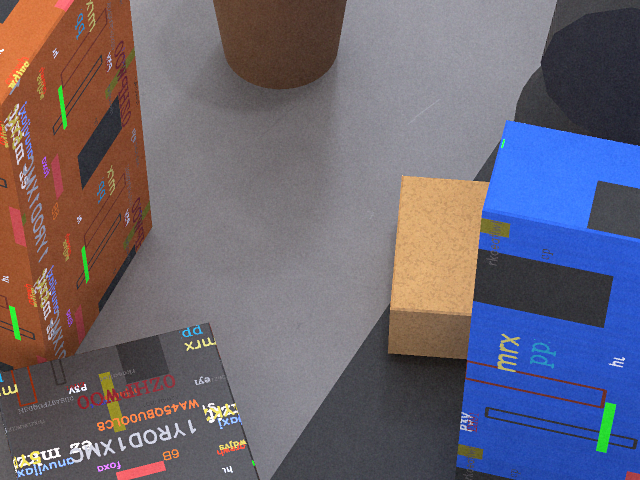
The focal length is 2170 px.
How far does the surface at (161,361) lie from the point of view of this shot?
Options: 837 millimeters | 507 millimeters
837 millimeters
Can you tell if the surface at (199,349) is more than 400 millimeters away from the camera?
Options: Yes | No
Yes
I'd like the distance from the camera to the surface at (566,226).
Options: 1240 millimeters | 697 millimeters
697 millimeters
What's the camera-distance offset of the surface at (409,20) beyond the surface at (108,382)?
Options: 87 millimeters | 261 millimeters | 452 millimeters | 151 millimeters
151 millimeters
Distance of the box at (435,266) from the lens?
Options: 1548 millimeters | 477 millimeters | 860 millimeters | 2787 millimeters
860 millimeters
